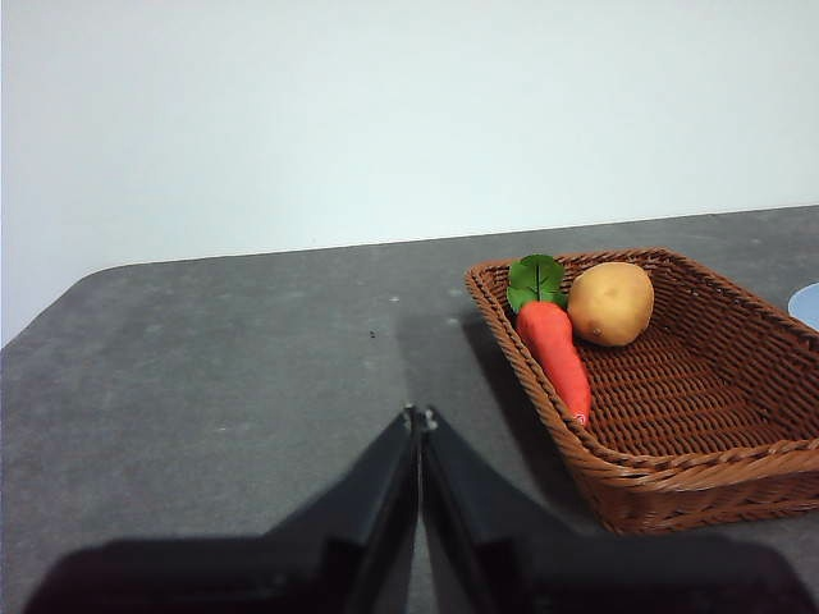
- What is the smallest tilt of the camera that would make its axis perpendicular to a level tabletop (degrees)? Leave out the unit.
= 66
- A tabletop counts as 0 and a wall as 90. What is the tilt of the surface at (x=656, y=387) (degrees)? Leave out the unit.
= 1
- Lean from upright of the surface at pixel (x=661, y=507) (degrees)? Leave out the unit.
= 19
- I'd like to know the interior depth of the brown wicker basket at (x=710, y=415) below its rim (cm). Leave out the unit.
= 5.4
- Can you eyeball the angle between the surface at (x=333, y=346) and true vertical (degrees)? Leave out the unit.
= 90
